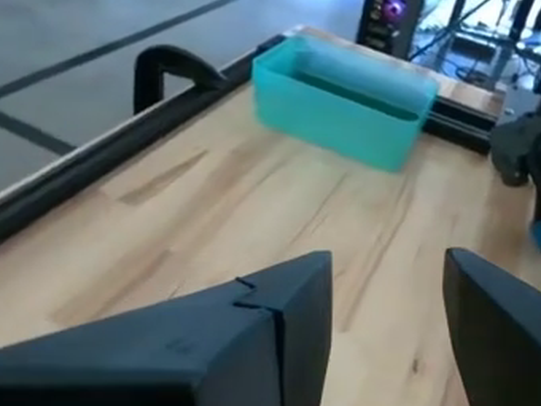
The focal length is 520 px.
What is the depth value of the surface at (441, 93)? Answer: Estimated at 68 cm.
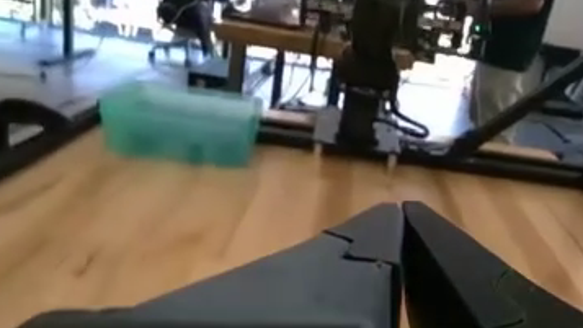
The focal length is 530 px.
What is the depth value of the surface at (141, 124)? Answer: Estimated at 67 cm.
